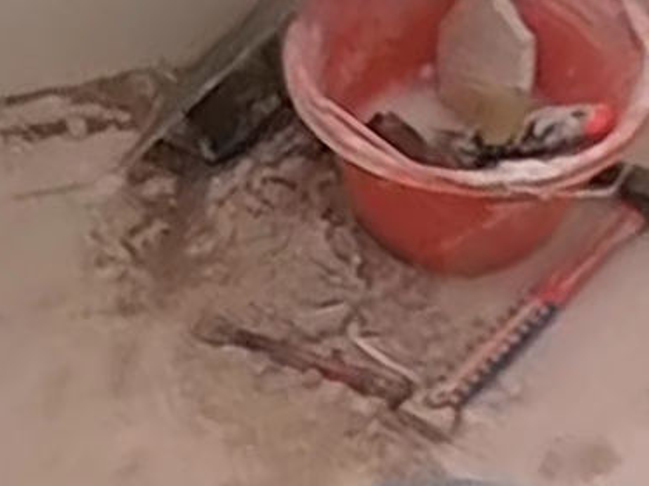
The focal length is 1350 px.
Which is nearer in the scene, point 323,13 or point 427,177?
point 427,177

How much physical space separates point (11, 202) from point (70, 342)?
14.2 centimetres

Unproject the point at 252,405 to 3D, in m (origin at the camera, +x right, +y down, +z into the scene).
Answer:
(-0.050, 0.112, 0.929)

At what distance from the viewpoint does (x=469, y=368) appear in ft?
3.066

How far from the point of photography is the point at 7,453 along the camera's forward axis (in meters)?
0.917

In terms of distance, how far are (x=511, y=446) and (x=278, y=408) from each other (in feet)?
0.528

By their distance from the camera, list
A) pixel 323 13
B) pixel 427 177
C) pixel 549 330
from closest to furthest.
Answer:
pixel 427 177
pixel 549 330
pixel 323 13

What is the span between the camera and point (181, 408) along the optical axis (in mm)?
932

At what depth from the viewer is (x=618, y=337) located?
964mm

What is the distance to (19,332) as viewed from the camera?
96.2cm

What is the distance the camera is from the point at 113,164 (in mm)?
1072

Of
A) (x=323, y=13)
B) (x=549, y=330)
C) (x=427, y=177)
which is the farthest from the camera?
(x=323, y=13)

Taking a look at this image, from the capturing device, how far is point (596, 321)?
96.9 cm

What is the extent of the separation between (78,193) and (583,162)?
40.7cm

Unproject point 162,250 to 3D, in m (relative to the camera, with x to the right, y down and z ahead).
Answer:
(-0.123, 0.006, 1.025)

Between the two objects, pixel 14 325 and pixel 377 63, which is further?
pixel 377 63

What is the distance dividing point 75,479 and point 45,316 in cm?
13.0

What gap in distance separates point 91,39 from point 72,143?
88mm

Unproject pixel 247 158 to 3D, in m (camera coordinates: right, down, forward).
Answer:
(-0.060, -0.065, 1.044)

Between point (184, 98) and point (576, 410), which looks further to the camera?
point (184, 98)

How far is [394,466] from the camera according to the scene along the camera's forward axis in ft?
2.962

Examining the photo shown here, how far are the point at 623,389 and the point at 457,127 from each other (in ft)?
0.763

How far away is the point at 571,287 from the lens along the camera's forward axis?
38.66 inches
